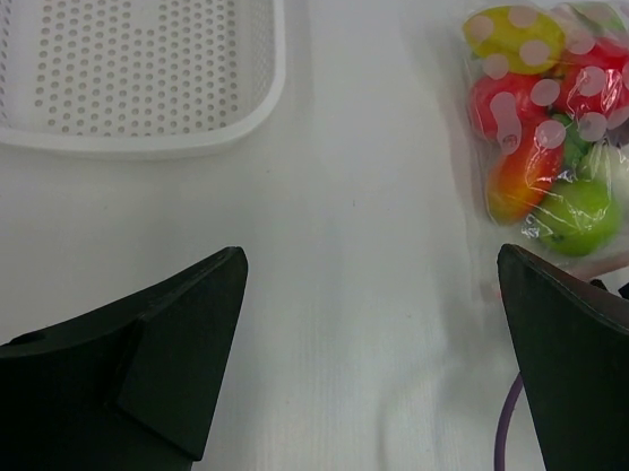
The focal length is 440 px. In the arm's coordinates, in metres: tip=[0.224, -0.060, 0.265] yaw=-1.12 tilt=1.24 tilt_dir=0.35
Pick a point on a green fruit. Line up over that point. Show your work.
Green fruit: pixel (579, 216)
Spot straight below the gripper: (291, 320)
Offset right in the image ≈ 0.259 m
Offset up in the image ≈ 0.098 m
Image right, in the arm's axes = (cos(yaw), sin(yaw)) = (cos(-1.12), sin(-1.12)) = (0.436, -0.900)
Image up, in the arm's axes = (-sin(yaw), cos(yaw)) = (0.900, 0.436)
Move = offset right × image right + offset up × image up = 0.259 × (0.436, -0.900) + 0.098 × (0.900, 0.436) = (0.201, -0.190) m
Target = tip + move = (0.224, -0.060) + (0.201, -0.190) = (0.425, -0.250) m
Distance to move = √(0.201² + (-0.190)²) = 0.277 m
Lined up already (within 0.02 m)? 0.277 ≥ 0.02, so no
